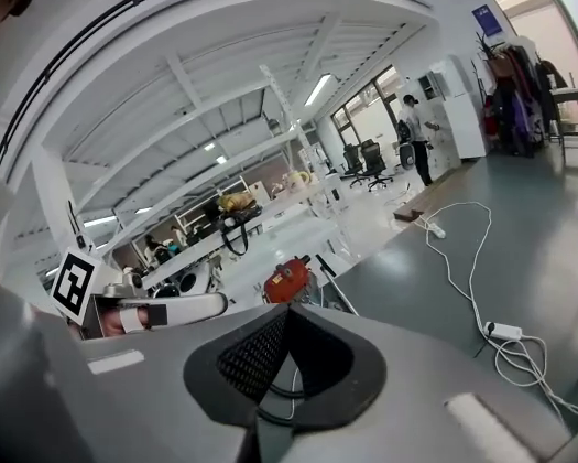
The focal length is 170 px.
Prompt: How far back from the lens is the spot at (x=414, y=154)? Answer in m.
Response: Around 2.293 m

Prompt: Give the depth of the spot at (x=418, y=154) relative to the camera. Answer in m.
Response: Around 2.260 m

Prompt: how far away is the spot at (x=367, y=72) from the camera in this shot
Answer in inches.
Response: Around 115.4 in

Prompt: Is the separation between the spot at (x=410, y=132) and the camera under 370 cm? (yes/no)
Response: Yes

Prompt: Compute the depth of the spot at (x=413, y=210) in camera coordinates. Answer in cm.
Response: Around 181.3 cm

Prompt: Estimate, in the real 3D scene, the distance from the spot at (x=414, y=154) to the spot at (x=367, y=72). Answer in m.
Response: Around 2.807 m

